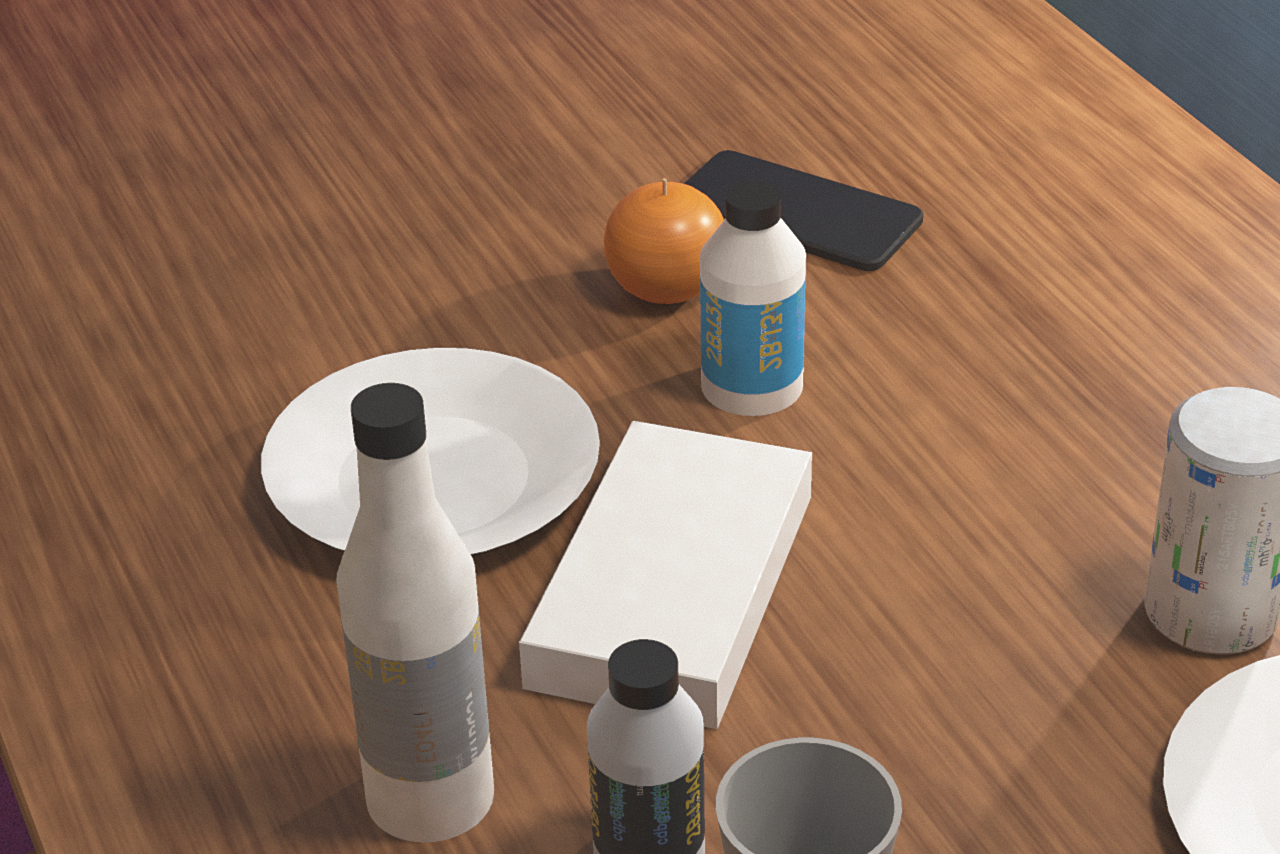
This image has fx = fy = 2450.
how far away is the plate located at x=477, y=441 from the camera in this shot
No need to be exact. -> 135 cm
Looking at this photo, what's the depth of the spot at x=1230, y=693? No need to be exact. -> 117 cm
What's the difference between how far the bottle located at x=752, y=305 is and how far the spot at x=465, y=572 is from the camera? No need to be exact. -> 27 cm
Measure how far the spot at x=465, y=572 and the can located at x=1218, y=524 are from each other. No need to be exact. -> 36 cm
How far off is the plate located at x=477, y=441 from the bottle located at x=752, y=305? No need to be exact. -> 17 cm
200 cm — is the can located at x=1218, y=524 closer than that to the camera? Return a boolean. -> true
Report the depth value at the spot at x=957, y=69. No need to be exact. -> 166 cm
